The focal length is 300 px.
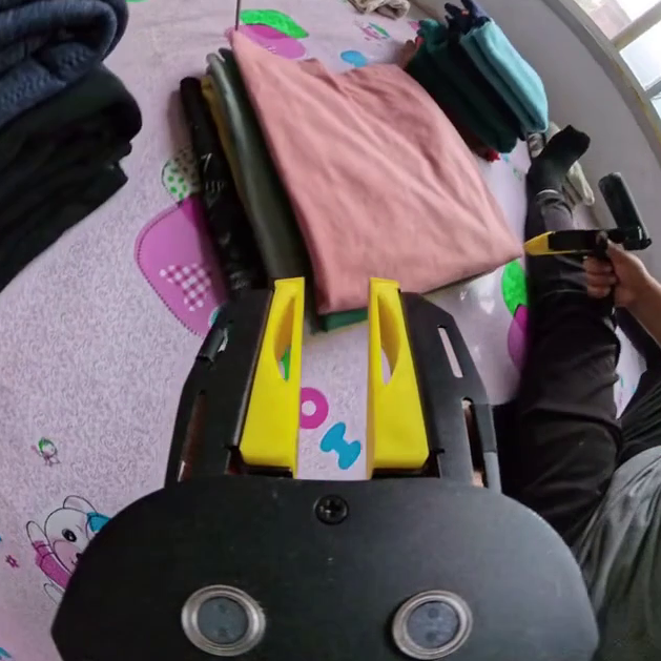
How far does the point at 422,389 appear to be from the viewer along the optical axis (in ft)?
0.266

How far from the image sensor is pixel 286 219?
297 mm

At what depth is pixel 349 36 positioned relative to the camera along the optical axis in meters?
0.518

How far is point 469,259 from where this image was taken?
36.3 centimetres

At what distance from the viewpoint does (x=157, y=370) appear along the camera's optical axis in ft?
0.863

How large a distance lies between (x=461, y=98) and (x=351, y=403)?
0.681 m

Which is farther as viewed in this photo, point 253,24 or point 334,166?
point 253,24

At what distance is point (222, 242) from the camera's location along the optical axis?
0.953 feet

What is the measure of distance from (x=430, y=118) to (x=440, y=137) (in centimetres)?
4.6

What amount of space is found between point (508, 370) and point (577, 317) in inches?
6.78

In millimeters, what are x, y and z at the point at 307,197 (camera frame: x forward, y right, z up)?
(279, -23, 134)

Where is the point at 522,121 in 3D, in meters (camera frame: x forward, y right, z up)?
(0.483, 0.452, 0.458)

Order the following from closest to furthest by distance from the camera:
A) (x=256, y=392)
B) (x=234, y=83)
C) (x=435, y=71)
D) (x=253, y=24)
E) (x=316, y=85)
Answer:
(x=256, y=392)
(x=234, y=83)
(x=316, y=85)
(x=253, y=24)
(x=435, y=71)

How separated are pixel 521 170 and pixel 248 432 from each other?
107.6 centimetres

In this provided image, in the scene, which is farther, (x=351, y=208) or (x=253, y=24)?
(x=253, y=24)

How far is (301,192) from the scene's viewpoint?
0.907ft

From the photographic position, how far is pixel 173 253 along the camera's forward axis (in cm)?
28.3

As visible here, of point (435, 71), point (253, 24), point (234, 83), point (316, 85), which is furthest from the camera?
point (435, 71)

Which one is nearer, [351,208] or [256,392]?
[256,392]

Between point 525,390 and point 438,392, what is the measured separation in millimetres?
510

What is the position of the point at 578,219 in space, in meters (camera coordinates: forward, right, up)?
(0.934, 1.058, 0.425)

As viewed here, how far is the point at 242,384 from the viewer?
0.080 meters

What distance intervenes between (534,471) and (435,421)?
43.6cm
